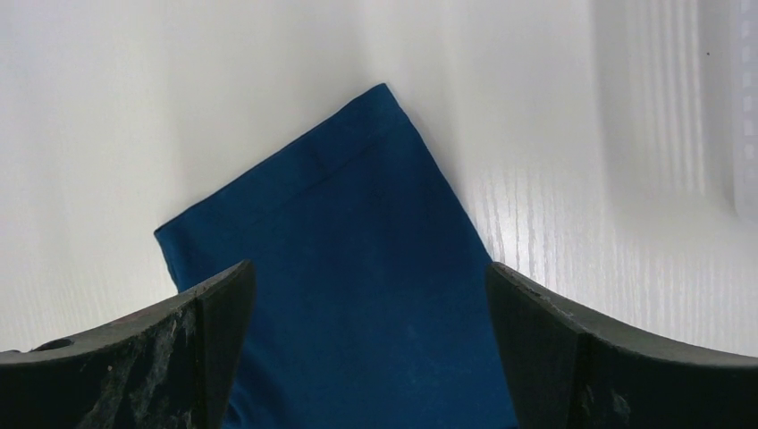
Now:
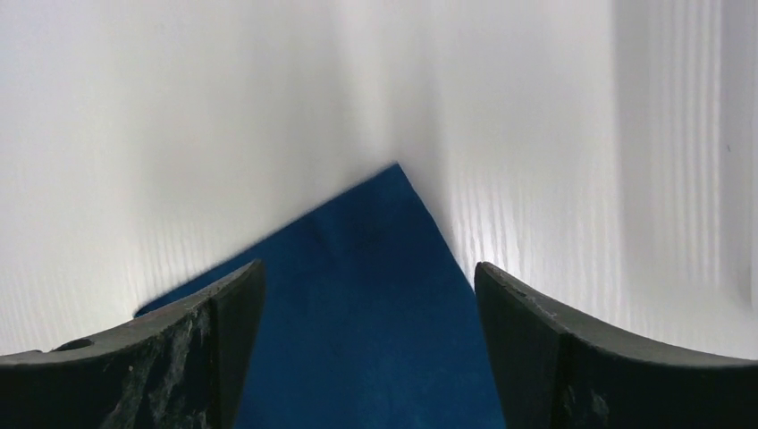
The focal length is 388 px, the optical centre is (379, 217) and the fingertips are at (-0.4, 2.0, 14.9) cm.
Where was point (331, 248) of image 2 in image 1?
[327, 164]
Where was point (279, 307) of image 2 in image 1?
[283, 222]
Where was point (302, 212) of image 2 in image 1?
[301, 132]
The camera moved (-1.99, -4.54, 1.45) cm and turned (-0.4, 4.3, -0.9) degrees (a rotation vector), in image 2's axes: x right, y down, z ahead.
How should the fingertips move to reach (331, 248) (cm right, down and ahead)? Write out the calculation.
Same point in image 1: (327, 164)
Lens distortion: small
Without the rotation = (327, 164) rotated by (0.4, -4.3, 0.9) degrees = (298, 159)
Shift in y = 159 - 248 = -89 px
Pixels from centre = 159 - 217 = -58 px
Depth = (focal length · move down - pixels from centre · move ahead) / shift = (388 · (-4.54) - (-58) · 1.45) / (-89) = (-1761.52 - (-84.1)) / (-89) = -1677.42 / (-89) = 18.8 cm
Right of the camera = (x - centre x) · depth / focal length = (331 - 379) · 18.8 / 388 = -2.3 cm
Down from the camera = (y - centre y) · depth / focal length = (248 - 217) · 18.8 / 388 = 1.5 cm
From the fingertips = (right, down, depth) - fingertips = (-2.3, 1.5, 18.8) - (-0.4, 2.0, 14.9) = (-1.9, -0.5, 3.9) cm
Would the fingertips close on that exact spot? no
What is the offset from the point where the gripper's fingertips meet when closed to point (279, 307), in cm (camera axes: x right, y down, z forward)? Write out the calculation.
Same point in image 1: (283, 222)
Lens distortion: small
Without the rotation = (283, 222) rotated by (0.4, -4.3, 0.9) degrees = (251, 218)
Shift in y = 218 - 307 = -89 px
Pixels from centre = 218 - 217 = 1 px
Depth = (focal length · move down - pixels from centre · move ahead) / shift = (388 · (-4.54) - 1 · 1.45) / (-89) = (-1761.52 - 1.45) / (-89) = -1762.97 / (-89) = 19.8 cm
Right of the camera = (x - centre x) · depth / focal length = (279 - 379) · 19.8 / 388 = -5.1 cm
Down from the camera = (y - centre y) · depth / focal length = (307 - 217) · 19.8 / 388 = 4.6 cm
From the fingertips = (right, down, depth) - fingertips = (-5.1, 4.6, 19.8) - (-0.4, 2.0, 14.9) = (-4.7, 2.6, 4.9) cm
Would the fingertips close on that exact spot? no
